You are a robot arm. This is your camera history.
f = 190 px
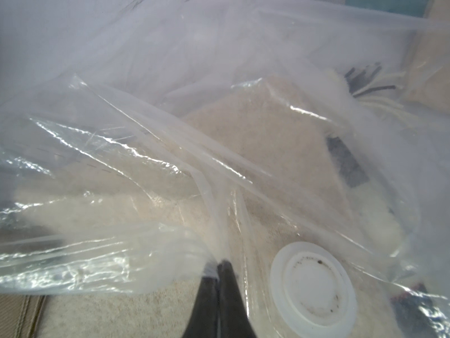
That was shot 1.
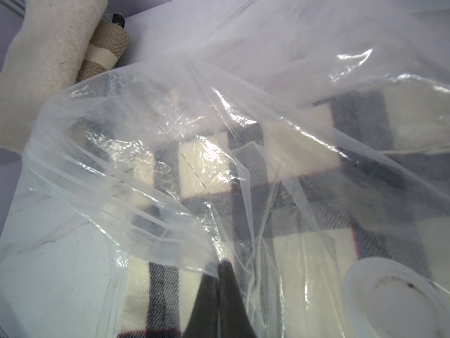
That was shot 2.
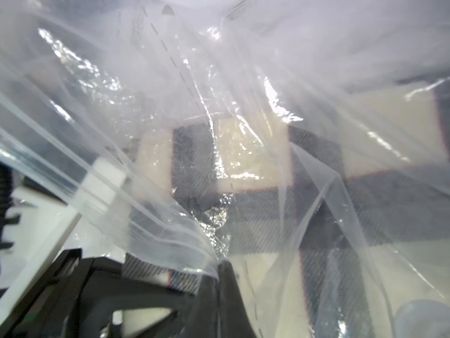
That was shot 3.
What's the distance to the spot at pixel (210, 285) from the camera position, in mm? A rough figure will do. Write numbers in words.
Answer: Seventy-seven millimetres
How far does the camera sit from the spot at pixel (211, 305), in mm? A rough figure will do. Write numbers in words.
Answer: Sixty-nine millimetres
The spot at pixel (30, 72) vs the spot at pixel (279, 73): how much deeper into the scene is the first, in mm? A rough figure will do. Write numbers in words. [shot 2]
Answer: Fifty-five millimetres
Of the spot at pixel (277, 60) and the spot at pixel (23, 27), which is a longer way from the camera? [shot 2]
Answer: The spot at pixel (23, 27)
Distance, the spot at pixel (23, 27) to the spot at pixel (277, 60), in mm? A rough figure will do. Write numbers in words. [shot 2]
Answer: Four hundred ninety-four millimetres
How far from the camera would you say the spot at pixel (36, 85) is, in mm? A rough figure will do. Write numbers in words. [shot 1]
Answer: Two hundred seventy-three millimetres
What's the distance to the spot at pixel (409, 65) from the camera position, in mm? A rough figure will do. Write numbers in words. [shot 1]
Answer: Two hundred eighteen millimetres
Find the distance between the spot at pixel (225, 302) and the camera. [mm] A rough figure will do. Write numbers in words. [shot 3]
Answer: Seventy millimetres
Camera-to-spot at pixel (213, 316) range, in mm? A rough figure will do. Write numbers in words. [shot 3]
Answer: Sixty-five millimetres
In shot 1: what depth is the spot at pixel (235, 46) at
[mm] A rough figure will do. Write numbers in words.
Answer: Two hundred forty-five millimetres
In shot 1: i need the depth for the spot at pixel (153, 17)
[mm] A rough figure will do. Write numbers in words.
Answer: Two hundred sixty-seven millimetres
